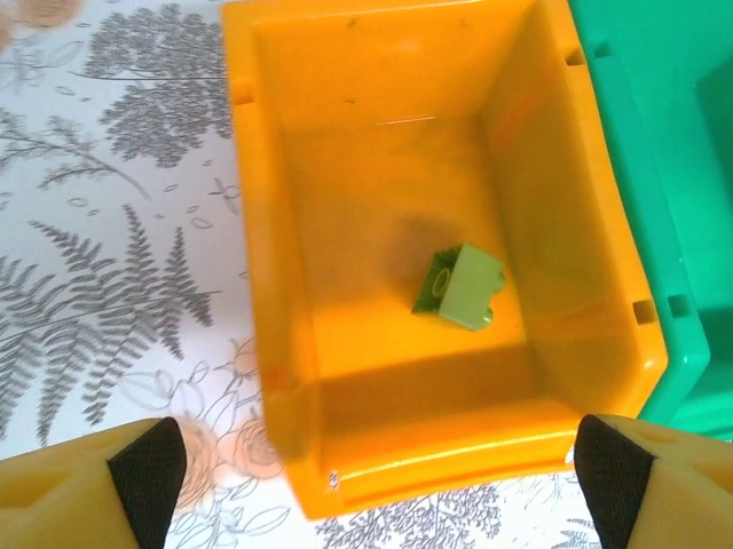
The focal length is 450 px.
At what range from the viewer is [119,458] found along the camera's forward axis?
0.242 feet

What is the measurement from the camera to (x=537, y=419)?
16.9 cm

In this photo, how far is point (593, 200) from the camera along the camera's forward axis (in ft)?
0.475

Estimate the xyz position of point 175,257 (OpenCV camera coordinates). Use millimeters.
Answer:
(-92, -8, 210)

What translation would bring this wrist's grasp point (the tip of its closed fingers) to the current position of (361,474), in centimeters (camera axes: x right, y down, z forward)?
(-0.5, 3.5, 6.2)

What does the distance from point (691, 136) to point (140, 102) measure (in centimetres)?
28.4

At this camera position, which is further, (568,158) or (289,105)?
(289,105)

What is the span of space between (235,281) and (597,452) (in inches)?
6.56

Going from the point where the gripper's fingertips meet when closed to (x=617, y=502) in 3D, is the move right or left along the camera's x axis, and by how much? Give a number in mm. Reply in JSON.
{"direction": "right", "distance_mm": 43}

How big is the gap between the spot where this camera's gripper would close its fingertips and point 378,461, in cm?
7.0

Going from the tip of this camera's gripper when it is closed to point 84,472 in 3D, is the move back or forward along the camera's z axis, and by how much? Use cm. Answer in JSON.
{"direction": "back", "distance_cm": 2.5}

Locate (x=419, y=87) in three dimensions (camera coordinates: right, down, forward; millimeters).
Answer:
(21, -82, 193)

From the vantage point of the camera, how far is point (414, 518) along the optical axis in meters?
0.195

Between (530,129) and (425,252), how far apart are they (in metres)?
0.070

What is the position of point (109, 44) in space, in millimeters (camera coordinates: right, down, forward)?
(-134, -119, 227)

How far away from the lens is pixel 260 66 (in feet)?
0.496

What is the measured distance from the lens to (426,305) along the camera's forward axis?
19.5 centimetres

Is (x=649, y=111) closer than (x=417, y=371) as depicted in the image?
No

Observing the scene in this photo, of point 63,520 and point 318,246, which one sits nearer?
point 63,520

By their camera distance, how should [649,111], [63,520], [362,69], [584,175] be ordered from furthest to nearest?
[649,111]
[362,69]
[584,175]
[63,520]

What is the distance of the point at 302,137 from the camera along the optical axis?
0.718 feet

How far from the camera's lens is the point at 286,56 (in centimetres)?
16.1

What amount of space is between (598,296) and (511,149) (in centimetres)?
8.0

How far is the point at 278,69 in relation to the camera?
0.167 m

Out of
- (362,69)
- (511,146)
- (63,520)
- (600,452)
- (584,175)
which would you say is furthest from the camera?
(511,146)

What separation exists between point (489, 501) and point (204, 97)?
0.777 ft

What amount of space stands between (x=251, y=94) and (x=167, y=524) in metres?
0.120
